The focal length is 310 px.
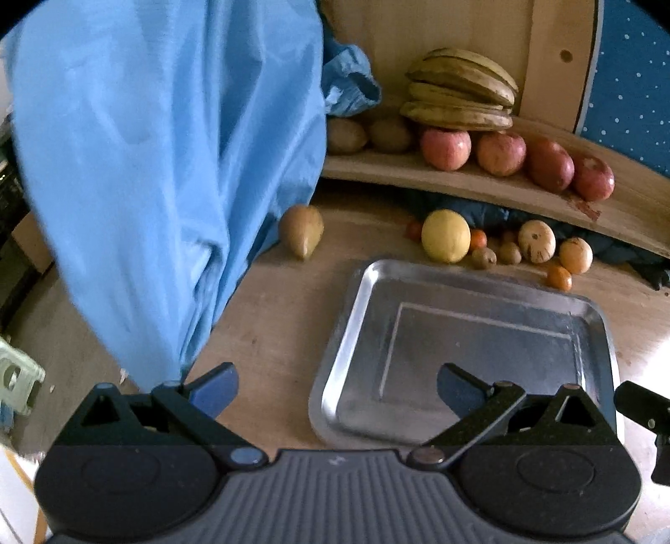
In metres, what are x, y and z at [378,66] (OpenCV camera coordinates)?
(0.054, -0.299, 0.338)

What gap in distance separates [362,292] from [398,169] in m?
0.16

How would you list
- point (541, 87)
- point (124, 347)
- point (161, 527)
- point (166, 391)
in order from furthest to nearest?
point (541, 87)
point (124, 347)
point (166, 391)
point (161, 527)

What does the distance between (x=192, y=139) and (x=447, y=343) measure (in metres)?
0.28

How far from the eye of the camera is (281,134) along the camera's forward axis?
0.971 feet

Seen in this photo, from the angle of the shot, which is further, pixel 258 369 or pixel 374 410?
pixel 258 369

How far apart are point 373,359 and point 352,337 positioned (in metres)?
0.03

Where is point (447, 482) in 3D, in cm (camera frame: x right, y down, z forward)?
(2.1, 3.7, 4.9)

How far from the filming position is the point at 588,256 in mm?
290

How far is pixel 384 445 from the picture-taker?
0.21 metres

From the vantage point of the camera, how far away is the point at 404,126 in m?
0.35

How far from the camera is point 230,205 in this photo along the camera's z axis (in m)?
0.30

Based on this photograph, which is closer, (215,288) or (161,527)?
(161,527)

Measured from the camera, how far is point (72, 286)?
0.19m

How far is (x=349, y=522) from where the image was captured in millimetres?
41

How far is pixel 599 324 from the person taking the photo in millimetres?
255

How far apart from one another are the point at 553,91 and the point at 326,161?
0.33 metres

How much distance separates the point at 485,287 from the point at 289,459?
0.990 ft

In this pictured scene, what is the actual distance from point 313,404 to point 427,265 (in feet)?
0.61

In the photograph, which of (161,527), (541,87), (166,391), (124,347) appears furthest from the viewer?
(541,87)

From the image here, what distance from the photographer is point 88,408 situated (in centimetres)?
6.3

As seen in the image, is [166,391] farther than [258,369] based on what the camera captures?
No

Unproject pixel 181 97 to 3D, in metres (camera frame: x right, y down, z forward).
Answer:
(-0.115, -0.141, 0.175)
